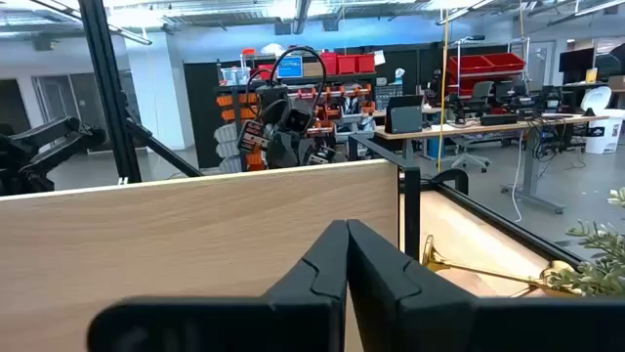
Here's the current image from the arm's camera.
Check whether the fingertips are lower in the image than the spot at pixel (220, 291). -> No.
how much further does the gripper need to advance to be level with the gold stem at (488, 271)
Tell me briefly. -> 26.9 cm in the pointing direction.
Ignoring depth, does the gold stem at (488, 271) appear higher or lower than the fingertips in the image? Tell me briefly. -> In the image, the gold stem at (488, 271) appears lower than the fingertips.
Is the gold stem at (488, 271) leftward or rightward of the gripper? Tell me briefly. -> Right, that's it.
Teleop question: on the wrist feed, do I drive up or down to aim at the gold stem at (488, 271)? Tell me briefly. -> The gripper should go down.
